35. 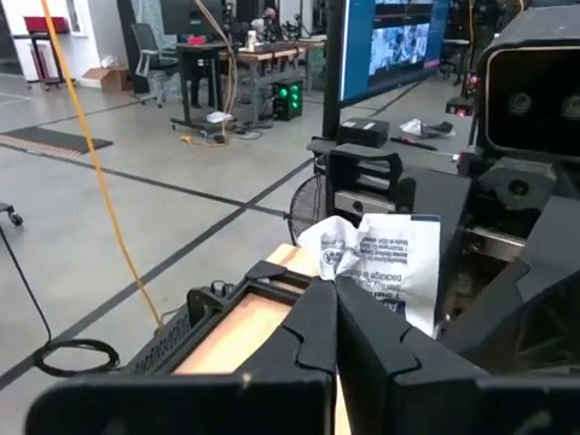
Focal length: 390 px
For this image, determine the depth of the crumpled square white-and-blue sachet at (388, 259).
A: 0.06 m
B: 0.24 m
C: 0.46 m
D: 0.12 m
D
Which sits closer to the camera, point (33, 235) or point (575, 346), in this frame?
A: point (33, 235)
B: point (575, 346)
B
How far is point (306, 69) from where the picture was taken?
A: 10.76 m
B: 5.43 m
B
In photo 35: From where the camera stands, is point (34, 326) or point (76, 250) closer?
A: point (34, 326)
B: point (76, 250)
A
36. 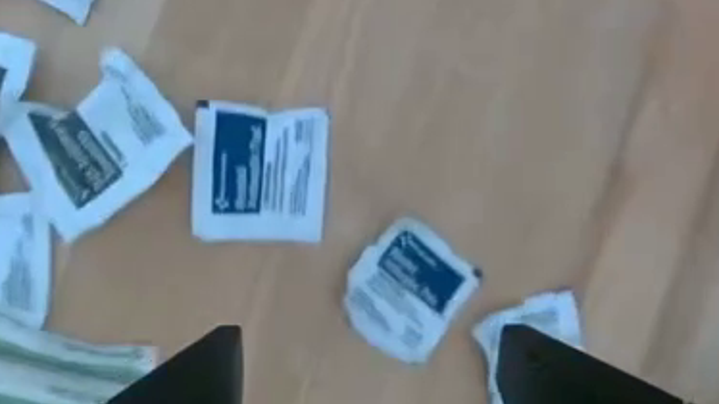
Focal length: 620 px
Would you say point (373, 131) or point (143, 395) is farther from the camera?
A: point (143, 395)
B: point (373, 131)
B
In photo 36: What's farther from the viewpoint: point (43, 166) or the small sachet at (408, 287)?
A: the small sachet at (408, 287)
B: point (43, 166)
A
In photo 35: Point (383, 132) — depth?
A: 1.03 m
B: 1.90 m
A
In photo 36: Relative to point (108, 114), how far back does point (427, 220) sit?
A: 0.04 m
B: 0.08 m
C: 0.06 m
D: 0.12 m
A
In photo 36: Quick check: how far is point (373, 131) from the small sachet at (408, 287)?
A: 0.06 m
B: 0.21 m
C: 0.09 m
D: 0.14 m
A
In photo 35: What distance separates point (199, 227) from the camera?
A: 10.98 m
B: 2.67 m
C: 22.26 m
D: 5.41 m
B
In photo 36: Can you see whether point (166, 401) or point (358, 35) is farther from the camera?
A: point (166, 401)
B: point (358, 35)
B
